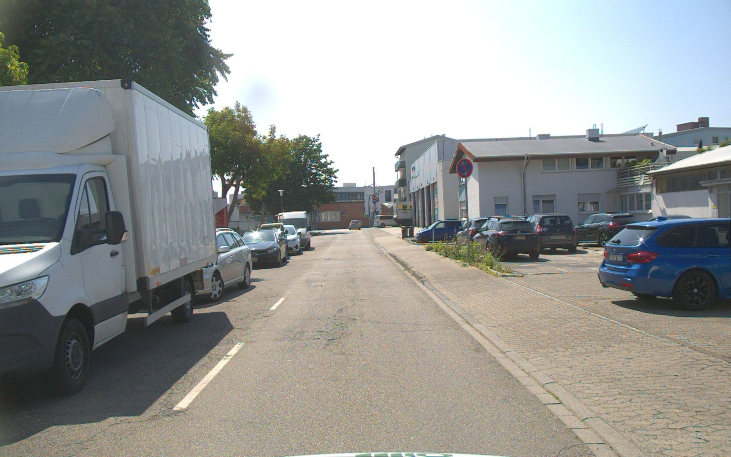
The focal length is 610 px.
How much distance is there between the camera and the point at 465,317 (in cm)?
1021

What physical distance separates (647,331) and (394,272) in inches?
451

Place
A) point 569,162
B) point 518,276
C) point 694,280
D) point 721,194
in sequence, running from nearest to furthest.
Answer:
point 694,280, point 518,276, point 721,194, point 569,162

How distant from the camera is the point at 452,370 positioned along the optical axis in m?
6.54

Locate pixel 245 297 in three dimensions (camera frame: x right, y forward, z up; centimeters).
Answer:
(-279, 1358, -152)

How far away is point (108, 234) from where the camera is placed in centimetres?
736

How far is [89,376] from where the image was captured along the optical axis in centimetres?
602

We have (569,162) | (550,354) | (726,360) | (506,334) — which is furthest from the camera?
(569,162)

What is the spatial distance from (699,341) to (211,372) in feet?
18.8

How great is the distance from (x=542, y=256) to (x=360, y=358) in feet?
54.0

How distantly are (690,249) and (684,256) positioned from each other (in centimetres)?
13

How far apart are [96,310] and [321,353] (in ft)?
8.43

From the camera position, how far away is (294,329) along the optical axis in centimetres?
915

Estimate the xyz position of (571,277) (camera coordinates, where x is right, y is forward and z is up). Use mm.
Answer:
(4924, 15114, -1236)

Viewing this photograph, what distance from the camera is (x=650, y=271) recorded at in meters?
9.93

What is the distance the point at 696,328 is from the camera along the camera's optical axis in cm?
811

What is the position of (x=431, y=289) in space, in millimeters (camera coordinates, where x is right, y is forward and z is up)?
(1384, 14284, -1436)

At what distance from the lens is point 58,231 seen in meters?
5.98

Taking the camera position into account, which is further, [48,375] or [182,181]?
[182,181]

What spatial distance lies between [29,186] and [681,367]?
269 inches

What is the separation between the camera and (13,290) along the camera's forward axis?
17.1 feet

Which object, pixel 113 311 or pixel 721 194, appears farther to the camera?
pixel 721 194

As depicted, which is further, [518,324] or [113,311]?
[518,324]
